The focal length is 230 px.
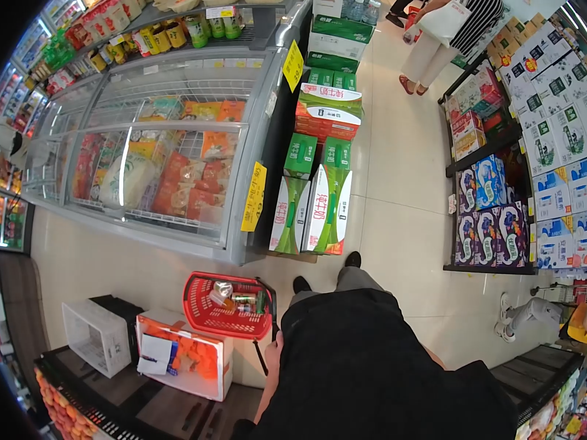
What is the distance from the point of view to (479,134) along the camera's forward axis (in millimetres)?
1127

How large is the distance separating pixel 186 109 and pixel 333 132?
0.782 m

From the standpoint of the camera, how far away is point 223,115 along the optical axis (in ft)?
3.193

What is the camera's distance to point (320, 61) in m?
0.913

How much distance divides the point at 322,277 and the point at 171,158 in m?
1.099

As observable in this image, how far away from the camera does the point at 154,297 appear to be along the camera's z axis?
1.389 meters

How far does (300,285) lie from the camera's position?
1377 millimetres

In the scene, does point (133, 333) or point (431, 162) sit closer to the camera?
point (133, 333)

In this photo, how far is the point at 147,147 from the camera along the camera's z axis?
86.8 centimetres

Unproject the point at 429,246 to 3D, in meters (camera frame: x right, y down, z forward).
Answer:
(0.980, 0.193, 1.420)

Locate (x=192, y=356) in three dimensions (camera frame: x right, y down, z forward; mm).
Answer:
(-724, 930, 1233)

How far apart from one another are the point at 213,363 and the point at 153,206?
1.016 metres

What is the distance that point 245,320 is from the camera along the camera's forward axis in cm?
115.9

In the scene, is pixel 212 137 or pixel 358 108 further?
pixel 212 137

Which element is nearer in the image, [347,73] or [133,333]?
[347,73]

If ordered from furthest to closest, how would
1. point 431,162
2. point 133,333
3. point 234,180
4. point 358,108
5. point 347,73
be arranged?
point 431,162
point 133,333
point 347,73
point 358,108
point 234,180

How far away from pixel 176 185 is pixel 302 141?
0.608m

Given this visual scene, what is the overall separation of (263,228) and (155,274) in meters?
0.994

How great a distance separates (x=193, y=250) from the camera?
26.48 inches

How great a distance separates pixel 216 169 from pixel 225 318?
79.7cm

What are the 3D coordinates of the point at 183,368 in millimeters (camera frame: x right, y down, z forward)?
(-771, 986, 1151)

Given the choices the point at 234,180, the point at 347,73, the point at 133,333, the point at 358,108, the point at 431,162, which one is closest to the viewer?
the point at 234,180

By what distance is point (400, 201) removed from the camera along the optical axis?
143.2 cm
